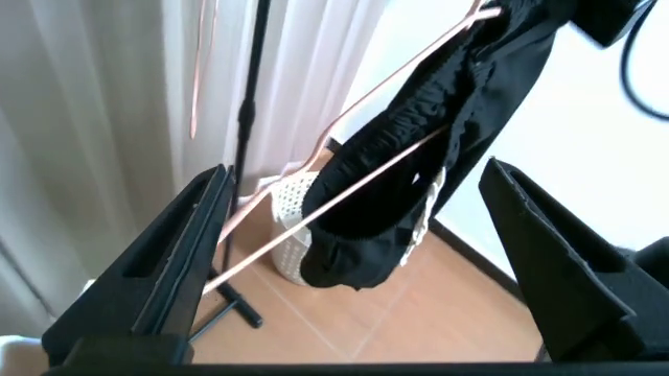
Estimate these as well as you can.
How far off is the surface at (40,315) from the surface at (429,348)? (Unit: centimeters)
133.4 cm.

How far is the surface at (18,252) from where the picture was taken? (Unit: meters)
0.783 m.

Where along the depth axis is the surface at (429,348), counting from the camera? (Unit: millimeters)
1386 mm.

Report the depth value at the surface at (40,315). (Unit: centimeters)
96.0 cm.

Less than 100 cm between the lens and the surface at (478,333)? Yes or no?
No.

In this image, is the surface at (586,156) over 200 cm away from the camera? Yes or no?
No.

